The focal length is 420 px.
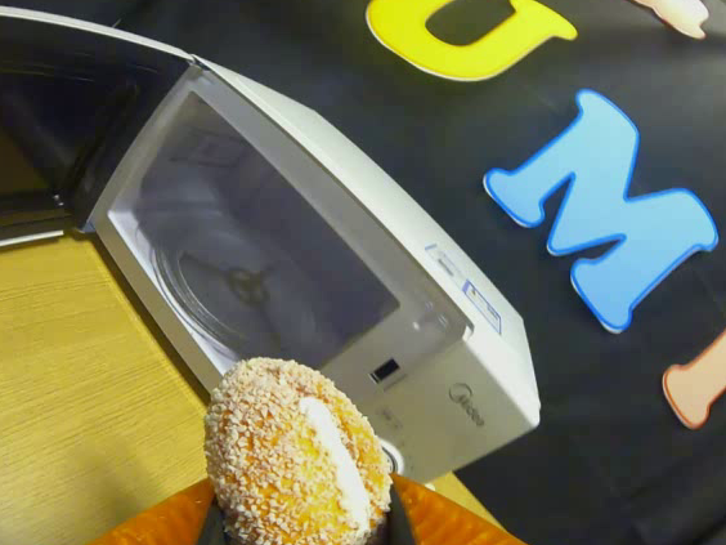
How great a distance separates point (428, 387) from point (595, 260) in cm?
50.2

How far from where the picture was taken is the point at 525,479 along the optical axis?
643 mm

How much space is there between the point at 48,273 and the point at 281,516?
345mm

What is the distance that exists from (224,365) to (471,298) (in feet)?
0.699

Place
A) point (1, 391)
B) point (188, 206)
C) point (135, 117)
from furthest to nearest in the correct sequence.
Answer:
1. point (188, 206)
2. point (135, 117)
3. point (1, 391)

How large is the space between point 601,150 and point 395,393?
587mm

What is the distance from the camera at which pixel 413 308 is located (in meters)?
0.265

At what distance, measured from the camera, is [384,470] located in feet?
0.391

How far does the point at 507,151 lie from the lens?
1.996 ft

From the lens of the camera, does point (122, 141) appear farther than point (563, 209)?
No

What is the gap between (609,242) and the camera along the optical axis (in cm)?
59.0

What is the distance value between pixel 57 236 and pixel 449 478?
2.100ft

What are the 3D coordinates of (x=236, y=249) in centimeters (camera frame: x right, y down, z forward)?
(-14.9, -3.3, 47.3)

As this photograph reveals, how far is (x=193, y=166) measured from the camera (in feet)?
1.420

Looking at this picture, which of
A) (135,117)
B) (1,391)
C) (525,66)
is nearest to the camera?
(1,391)

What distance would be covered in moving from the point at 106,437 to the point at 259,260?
0.301 m

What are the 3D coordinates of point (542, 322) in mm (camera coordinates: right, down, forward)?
(300, 87, 635)

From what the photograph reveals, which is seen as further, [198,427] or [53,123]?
[198,427]

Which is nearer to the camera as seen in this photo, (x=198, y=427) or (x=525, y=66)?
(x=198, y=427)

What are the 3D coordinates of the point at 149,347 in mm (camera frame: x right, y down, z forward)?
(-198, 77, 343)

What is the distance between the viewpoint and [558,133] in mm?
584

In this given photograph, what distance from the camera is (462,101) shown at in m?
0.606

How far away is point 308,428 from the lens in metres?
0.114
